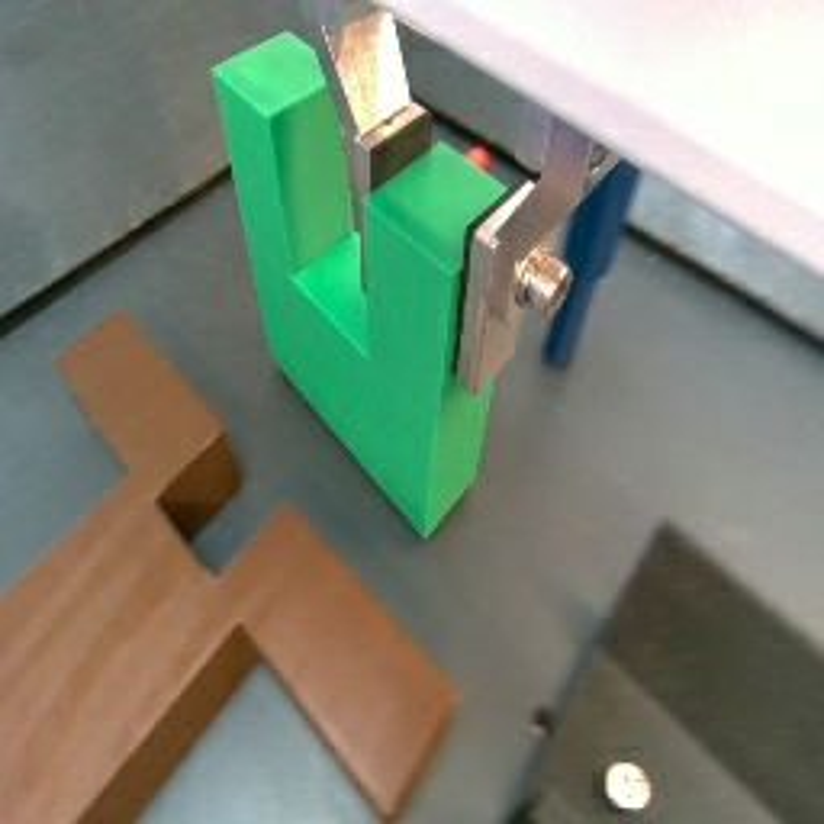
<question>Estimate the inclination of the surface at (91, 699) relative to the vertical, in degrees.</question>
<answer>90</answer>
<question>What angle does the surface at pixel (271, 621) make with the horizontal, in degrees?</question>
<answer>0</answer>
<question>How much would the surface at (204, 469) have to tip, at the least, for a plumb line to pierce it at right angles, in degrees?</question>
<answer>89</answer>
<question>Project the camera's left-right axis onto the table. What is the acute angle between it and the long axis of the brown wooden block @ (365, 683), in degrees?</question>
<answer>40</answer>
